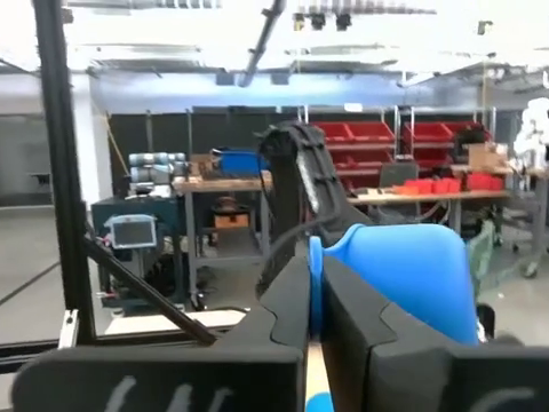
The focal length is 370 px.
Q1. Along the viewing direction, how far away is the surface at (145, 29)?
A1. 385.1 centimetres

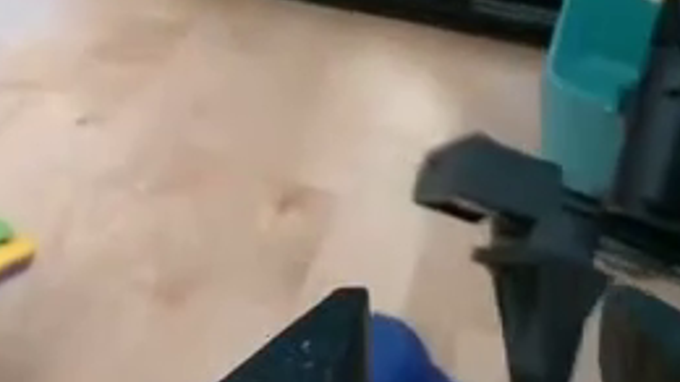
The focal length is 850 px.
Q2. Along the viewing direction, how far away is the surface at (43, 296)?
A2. 37.7 centimetres

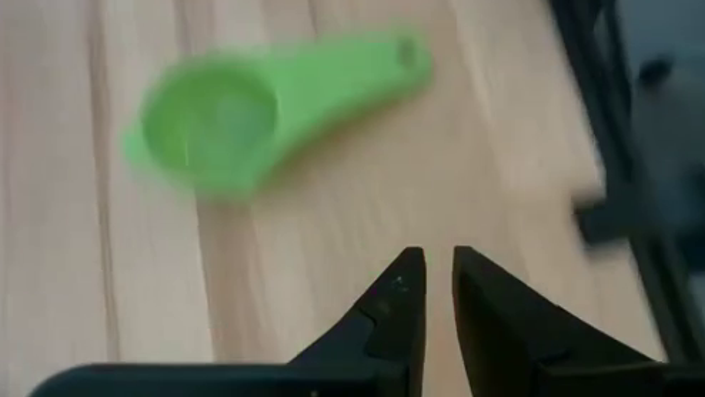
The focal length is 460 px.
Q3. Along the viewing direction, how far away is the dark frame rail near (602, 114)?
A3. 20.4 centimetres

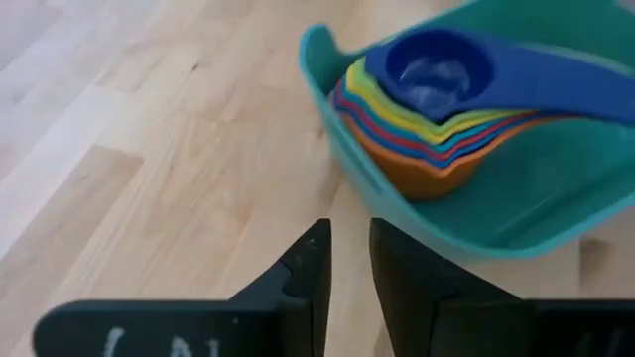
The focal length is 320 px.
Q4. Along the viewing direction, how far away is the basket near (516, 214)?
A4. 18.5 centimetres

